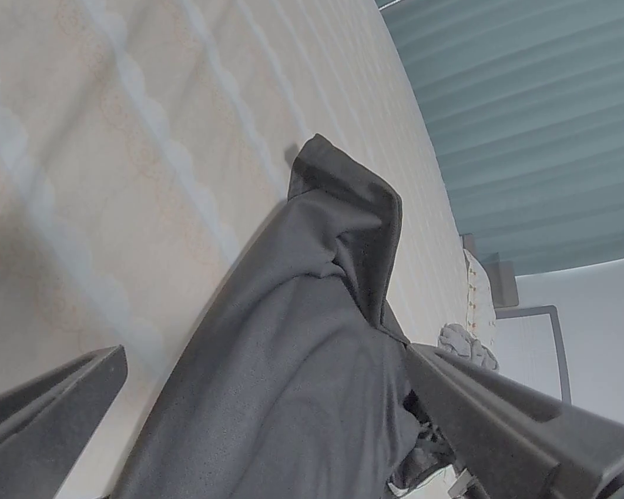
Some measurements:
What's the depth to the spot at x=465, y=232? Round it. 173 cm
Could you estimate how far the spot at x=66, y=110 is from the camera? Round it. 10 cm
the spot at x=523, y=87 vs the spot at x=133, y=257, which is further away the spot at x=523, y=87
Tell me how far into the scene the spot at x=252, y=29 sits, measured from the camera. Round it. 22 cm
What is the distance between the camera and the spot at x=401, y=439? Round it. 39 cm
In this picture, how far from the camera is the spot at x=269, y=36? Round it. 24 cm
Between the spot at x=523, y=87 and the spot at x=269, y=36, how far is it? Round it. 144 cm
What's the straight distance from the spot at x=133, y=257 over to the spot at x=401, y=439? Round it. 43 cm
